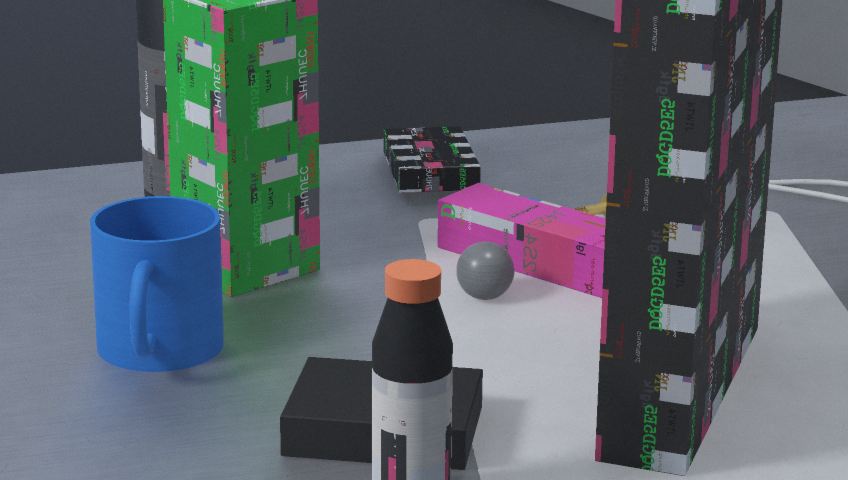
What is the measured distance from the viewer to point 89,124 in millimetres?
4650

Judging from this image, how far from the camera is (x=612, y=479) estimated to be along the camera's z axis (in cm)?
116.3

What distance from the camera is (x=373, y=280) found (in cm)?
143.3

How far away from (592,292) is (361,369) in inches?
9.30

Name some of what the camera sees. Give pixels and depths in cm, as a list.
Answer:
- ball (485, 270): 137.7 cm
- box (430, 159): 161.0 cm

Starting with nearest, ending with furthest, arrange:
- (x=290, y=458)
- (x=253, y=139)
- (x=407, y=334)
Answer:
(x=407, y=334)
(x=290, y=458)
(x=253, y=139)

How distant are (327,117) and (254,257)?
3323 mm

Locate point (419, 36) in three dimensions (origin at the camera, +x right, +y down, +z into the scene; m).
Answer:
(-0.012, -0.531, 5.350)

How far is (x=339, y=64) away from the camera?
5.11 meters

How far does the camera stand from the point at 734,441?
120.8cm

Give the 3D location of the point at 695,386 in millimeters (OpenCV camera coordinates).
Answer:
(154, 83, 1159)

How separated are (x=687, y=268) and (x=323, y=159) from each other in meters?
0.60

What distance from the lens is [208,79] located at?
136.0 cm

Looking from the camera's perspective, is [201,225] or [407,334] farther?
[201,225]

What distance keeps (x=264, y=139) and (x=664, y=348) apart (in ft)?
1.19

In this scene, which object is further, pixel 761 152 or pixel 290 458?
pixel 761 152

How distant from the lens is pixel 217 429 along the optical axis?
121.8 centimetres

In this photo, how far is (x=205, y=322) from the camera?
129.6cm
